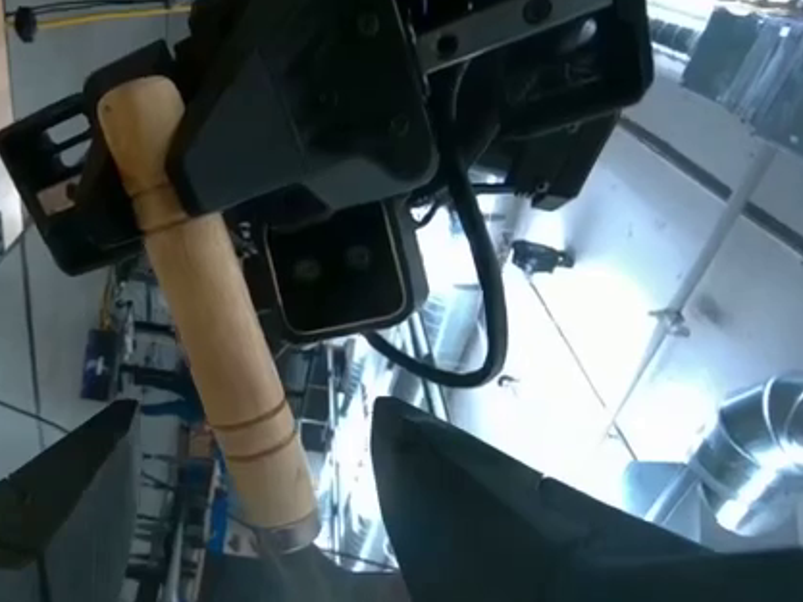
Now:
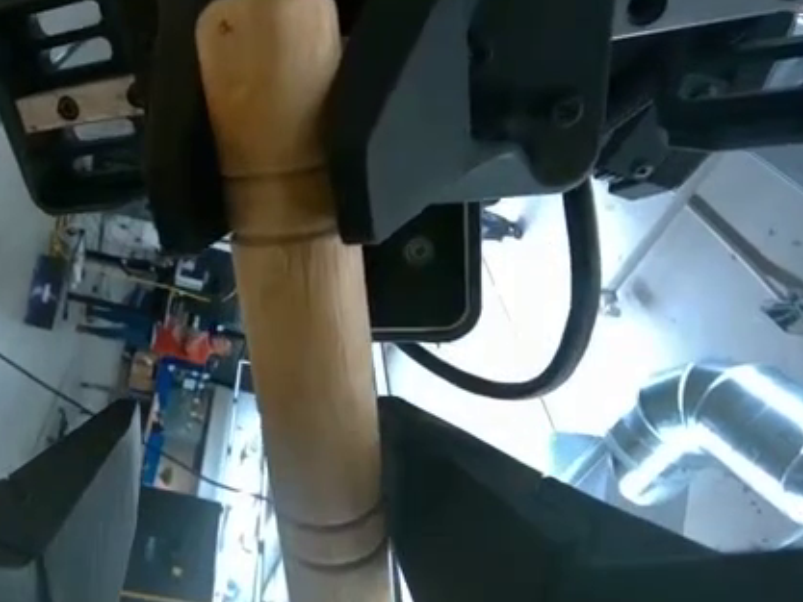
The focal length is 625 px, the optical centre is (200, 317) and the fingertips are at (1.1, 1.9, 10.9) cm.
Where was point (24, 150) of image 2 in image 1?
[47, 229]
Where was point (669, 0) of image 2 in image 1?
[458, 39]
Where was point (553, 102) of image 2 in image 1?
[389, 123]
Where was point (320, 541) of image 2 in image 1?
[237, 436]
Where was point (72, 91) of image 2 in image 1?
[74, 179]
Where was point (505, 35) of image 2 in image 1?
[342, 87]
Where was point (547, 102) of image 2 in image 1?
[385, 124]
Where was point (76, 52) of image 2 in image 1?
[77, 152]
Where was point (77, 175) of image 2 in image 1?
[97, 249]
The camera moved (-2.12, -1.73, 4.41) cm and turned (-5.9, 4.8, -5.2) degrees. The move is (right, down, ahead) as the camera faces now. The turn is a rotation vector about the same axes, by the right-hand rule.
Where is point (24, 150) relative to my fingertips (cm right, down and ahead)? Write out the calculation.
Match in image 1: (47, 229)
Lens distortion: small
Without the rotation = (47, 229) rotated by (5.9, -4.8, 5.2) degrees = (-2, 142)
Disparity in x = -2 - 24 = -26 px
Pixels from centre = -2 - 200 = -202 px
Depth = (focal length * move right - pixels from centre * move ahead) / disparity = (625 * (-2.12) - (-202) * 4.41) / (-26) = (-1325 - (-890.82)) / (-26) = -434.18 / (-26) = 16.7 cm
Right of the camera = (x - centre x) * depth / focal length = (24 - 200) * 16.7 / 625 = -4.7 cm
Down from the camera = (y - centre y) * depth / focal length = (150 - 317) * 16.7 / 625 = -4.5 cm
From the fingertips = (right, down, depth) - fingertips = (-4.7, -4.5, 16.7) - (1.1, 1.9, 10.9) = (-5.8, -6.4, 5.8) cm
Would closing now pinch that exact spot? no
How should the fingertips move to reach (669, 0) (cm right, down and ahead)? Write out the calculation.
Match in image 1: (458, 39)
Lens distortion: small
Without the rotation = (458, 39) rotated by (5.9, -4.8, 5.2) degrees = (437, -8)
Disparity in x = 437 - 669 = -232 px
Pixels from centre = 437 - 200 = 237 px
Depth = (focal length * move right - pixels from centre * move ahead) / disparity = (625 * (-2.12) - 237 * 4.41) / (-232) = (-1325 - 1045.17) / (-232) = -2370.17 / (-232) = 10.2 cm
Right of the camera = (x - centre x) * depth / focal length = (669 - 200) * 10.2 / 625 = 7.7 cm
Down from the camera = (y - centre y) * depth / focal length = (0 - 317) * 10.2 / 625 = -5.2 cm
From the fingertips = (right, down, depth) - fingertips = (7.7, -5.2, 10.2) - (1.1, 1.9, 10.9) = (6.6, -7.1, -0.7) cm
Would closing now pinch that exact spot? no
